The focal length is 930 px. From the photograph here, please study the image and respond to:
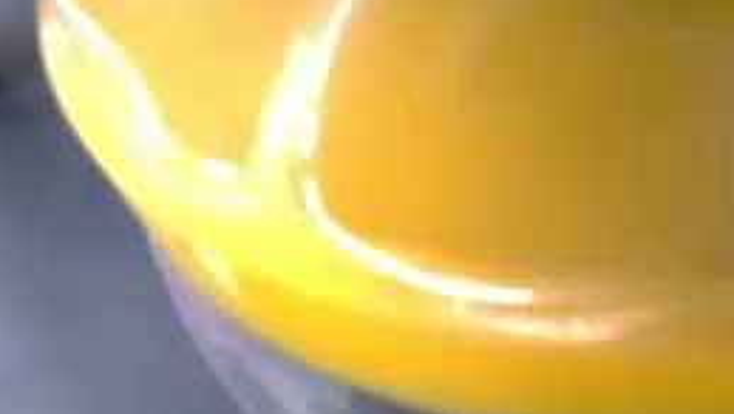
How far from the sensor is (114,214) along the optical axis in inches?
13.69

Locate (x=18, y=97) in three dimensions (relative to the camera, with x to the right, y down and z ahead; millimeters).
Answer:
(-132, -42, 406)

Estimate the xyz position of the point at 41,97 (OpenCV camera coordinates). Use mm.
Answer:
(-122, -41, 401)

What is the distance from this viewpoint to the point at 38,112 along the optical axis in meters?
0.395

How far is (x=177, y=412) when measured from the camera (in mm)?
285

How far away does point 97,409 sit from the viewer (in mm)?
293

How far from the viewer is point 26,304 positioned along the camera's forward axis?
32.9 centimetres

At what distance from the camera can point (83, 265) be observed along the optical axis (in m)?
0.335

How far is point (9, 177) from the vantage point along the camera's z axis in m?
0.375

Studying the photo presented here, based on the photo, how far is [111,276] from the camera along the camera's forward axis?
1.075 feet

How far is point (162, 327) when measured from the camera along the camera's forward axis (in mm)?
309
